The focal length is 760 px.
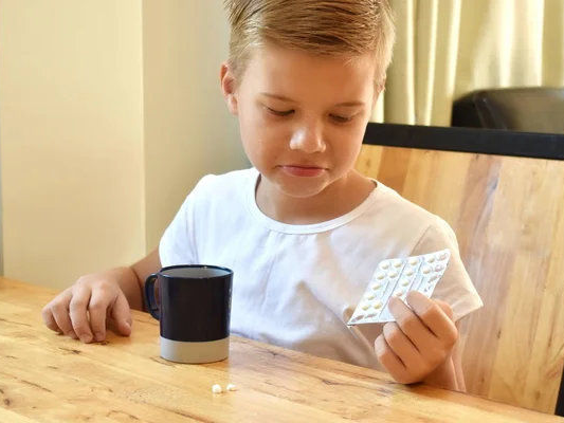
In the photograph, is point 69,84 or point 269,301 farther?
point 69,84

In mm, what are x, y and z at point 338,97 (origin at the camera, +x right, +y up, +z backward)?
(66, 133, -887)

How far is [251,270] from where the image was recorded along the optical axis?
1.10m

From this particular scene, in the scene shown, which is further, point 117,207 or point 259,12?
point 117,207

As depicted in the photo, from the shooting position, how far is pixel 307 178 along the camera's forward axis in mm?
952

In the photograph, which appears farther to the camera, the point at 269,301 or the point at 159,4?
the point at 159,4

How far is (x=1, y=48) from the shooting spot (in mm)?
1269

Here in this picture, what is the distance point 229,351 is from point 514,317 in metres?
0.63

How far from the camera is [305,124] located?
0.90 meters

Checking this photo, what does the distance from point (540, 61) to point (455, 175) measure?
102 centimetres

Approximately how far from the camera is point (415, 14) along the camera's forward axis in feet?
5.92

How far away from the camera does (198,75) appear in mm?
1637

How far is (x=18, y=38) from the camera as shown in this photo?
1.29m

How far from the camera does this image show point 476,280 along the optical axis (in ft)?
4.42

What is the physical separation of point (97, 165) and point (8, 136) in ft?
0.61

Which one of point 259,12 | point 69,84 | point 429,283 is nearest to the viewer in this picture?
point 429,283

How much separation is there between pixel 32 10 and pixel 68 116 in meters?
0.19

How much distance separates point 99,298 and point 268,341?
233 millimetres

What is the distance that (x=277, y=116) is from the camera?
93cm

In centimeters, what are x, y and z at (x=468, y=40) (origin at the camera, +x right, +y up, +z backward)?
(51, 47, -208)

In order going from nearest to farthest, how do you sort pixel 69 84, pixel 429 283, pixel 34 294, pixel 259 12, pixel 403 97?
pixel 429 283, pixel 259 12, pixel 34 294, pixel 69 84, pixel 403 97

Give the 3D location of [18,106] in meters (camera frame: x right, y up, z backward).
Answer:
(-0.45, 0.18, -1.30)

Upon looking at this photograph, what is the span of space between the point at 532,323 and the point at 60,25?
965 mm
